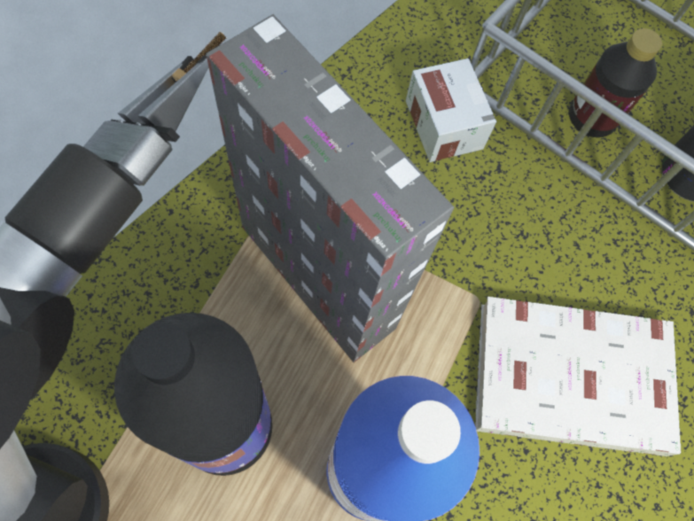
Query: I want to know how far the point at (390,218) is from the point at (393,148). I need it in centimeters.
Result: 4.9
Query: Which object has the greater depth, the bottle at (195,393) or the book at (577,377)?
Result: book
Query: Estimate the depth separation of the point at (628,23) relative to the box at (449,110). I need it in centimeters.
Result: 13.1
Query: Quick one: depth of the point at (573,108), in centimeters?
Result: 78.0
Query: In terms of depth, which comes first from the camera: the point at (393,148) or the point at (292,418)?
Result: point at (393,148)
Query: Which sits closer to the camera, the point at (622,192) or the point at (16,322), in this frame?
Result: point at (16,322)
